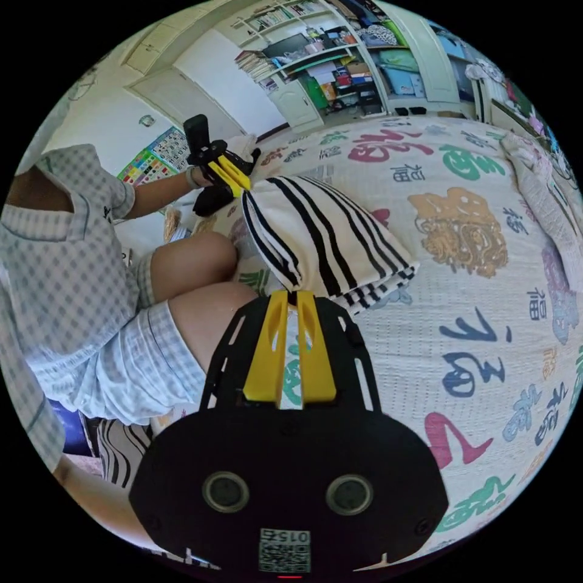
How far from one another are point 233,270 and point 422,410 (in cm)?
39.4

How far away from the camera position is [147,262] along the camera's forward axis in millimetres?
294

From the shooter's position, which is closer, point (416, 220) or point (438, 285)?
point (438, 285)

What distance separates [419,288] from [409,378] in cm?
10.4

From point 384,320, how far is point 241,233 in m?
0.363

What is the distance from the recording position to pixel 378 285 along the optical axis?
0.186 metres

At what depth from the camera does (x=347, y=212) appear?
224mm

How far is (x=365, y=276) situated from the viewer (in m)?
0.185

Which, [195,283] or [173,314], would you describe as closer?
[173,314]

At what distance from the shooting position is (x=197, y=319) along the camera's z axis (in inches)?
8.06

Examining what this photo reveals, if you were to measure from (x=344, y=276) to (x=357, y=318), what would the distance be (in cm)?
5.5

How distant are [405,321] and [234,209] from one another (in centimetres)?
52.2

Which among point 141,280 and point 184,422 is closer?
point 184,422

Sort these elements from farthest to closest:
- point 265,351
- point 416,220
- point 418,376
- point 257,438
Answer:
point 416,220, point 418,376, point 265,351, point 257,438

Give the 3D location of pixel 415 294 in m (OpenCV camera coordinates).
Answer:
(0.145, -0.002, 0.171)

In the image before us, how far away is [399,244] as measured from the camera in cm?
19.3

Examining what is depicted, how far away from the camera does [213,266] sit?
0.324 meters

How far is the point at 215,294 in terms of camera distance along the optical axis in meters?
0.226

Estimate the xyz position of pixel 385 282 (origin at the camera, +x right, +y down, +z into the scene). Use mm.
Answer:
(111, -16, 184)

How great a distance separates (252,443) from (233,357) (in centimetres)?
4.0

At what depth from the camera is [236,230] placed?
1.347ft

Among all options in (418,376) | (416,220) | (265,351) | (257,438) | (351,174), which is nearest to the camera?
(257,438)

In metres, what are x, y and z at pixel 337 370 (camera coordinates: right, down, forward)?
(0.019, 0.031, 0.067)
